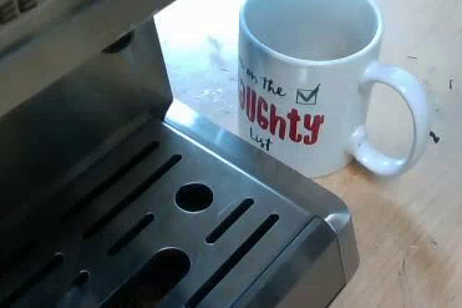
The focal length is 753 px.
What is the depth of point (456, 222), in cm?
44.8
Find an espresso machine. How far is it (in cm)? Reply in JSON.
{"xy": [0, 6], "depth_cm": 15.2}
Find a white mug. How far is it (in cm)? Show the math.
Location: (299, 93)
Endpoints: (238, 76), (414, 76)
Apparent size = 414 - 238 = 176 px
True size ≈ 9.8 cm
Distance = focal length * true size / apparent size = 753 * 9.8 / 176 = 41.9 cm
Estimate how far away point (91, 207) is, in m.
0.361
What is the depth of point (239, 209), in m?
0.368
